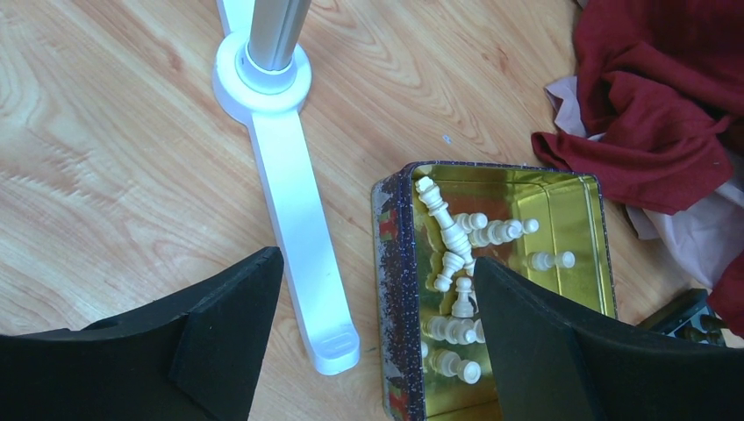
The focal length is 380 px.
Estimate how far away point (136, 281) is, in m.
0.207
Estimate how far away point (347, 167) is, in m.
0.269
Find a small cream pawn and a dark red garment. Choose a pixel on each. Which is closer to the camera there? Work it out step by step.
Small cream pawn: at (453, 262), depth ~ 27.0 cm
Dark red garment: at (690, 31), depth ~ 35.0 cm
Compare the depths: 27.0 < 35.0
Answer: small cream pawn
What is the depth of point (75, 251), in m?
0.199
